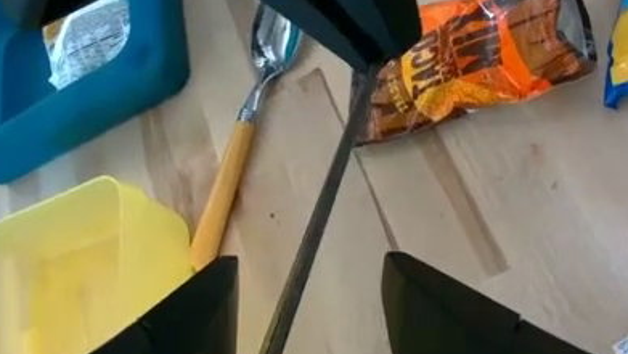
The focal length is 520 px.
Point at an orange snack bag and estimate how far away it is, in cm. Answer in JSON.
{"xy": [505, 47], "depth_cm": 24.2}
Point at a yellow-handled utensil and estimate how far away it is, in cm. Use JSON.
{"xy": [277, 34], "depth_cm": 32.9}
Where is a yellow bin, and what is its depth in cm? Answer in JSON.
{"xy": [55, 275], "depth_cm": 40.7}
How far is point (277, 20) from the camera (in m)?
0.33
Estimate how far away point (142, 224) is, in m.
0.30
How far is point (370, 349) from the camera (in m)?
0.26
